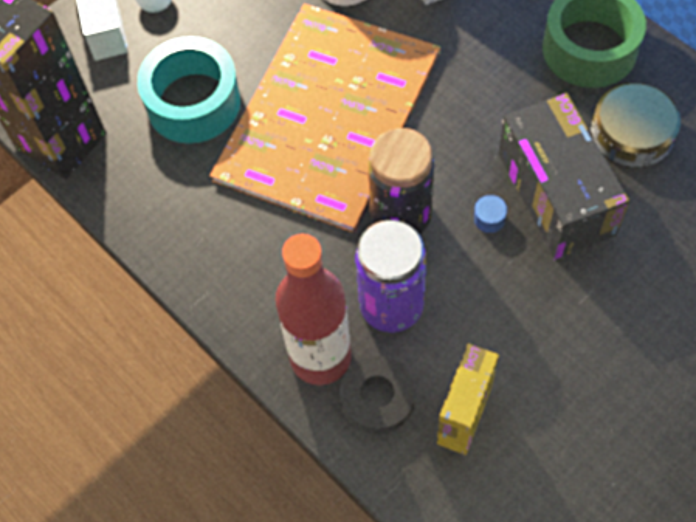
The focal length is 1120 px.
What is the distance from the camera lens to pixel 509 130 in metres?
1.112

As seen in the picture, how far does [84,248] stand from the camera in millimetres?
1854

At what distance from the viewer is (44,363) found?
1769 millimetres

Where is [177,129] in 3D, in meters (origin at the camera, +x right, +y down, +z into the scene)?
(-0.180, -0.139, 1.176)

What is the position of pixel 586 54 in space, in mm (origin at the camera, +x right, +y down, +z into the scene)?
(248, -214, 1168)

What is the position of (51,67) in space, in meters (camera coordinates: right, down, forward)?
(-0.283, -0.185, 1.061)

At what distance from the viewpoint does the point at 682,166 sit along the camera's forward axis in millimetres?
1161

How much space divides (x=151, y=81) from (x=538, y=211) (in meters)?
0.428

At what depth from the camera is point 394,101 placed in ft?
3.924

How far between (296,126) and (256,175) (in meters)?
0.072

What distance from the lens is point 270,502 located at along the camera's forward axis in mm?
1658

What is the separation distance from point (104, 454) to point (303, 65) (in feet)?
2.525

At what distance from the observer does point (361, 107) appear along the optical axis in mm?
1194

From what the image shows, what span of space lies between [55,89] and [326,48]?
30.7 centimetres

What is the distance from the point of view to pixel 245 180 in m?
1.162

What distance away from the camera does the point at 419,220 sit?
1105mm
